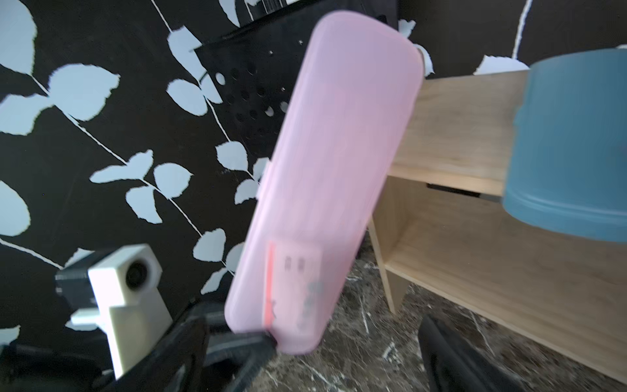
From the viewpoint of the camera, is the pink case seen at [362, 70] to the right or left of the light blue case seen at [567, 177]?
Left
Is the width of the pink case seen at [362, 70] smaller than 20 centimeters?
Yep
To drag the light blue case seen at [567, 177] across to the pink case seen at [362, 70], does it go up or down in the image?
Up
